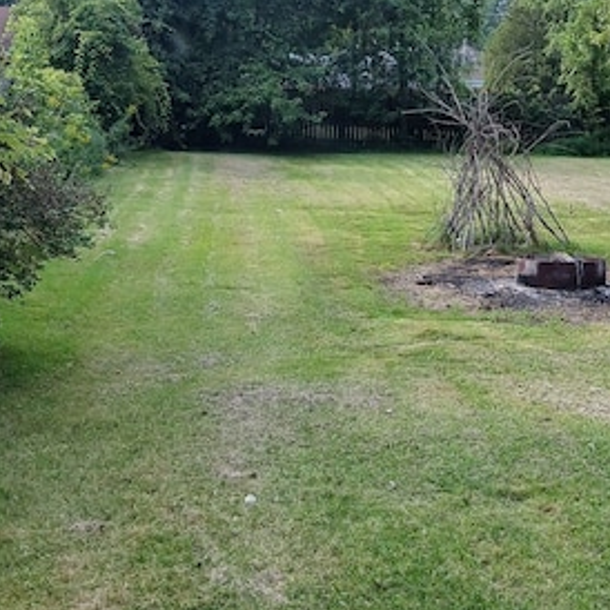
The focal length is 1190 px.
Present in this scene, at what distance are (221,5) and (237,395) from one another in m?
20.0

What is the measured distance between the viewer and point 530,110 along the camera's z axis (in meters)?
25.2

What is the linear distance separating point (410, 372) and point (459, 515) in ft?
7.71

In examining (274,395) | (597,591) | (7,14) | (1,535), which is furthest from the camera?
(7,14)

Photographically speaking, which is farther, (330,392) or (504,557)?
(330,392)

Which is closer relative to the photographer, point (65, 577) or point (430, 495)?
point (65, 577)

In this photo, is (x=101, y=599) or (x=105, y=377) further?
(x=105, y=377)

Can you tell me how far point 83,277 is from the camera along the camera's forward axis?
970cm

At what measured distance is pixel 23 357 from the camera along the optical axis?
6.98m

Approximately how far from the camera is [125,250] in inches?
439

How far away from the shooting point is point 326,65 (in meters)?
26.1

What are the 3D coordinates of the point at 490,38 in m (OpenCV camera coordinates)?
(4.62, -6.63, 29.16)

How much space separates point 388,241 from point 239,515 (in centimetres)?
784

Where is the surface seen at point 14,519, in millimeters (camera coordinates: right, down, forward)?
(-1031, 769, 4429)

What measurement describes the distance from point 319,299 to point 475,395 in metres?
2.95

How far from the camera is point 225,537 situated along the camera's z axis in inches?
166

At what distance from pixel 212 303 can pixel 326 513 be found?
442 cm

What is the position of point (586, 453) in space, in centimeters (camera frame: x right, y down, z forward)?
(121, 64, 504)

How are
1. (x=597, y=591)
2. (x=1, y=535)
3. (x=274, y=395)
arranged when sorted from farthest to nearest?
(x=274, y=395) → (x=1, y=535) → (x=597, y=591)

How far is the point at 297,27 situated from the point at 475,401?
20.8m

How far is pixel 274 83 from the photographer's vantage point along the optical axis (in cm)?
2472

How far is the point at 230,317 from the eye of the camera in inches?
325

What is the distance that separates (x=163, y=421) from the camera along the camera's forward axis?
569 cm
